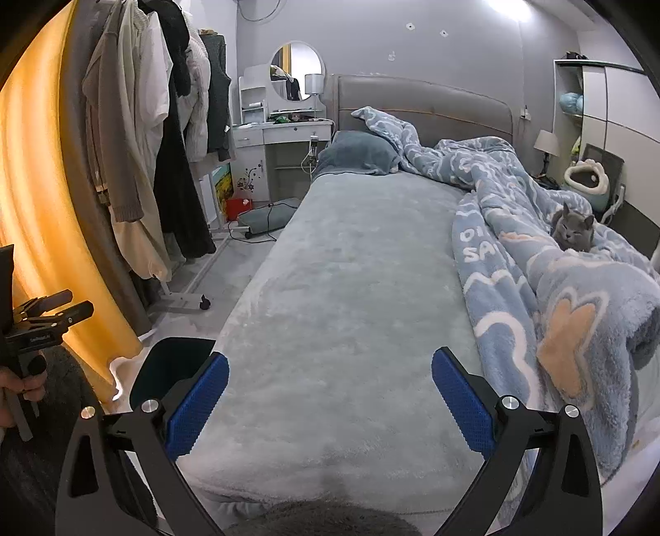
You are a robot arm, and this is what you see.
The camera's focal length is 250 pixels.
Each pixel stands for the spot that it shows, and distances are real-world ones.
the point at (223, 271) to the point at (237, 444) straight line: 3.8 feet.
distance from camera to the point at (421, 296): 1.2 feet.
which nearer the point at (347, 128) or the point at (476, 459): The point at (476, 459).
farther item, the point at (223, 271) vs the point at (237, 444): The point at (223, 271).
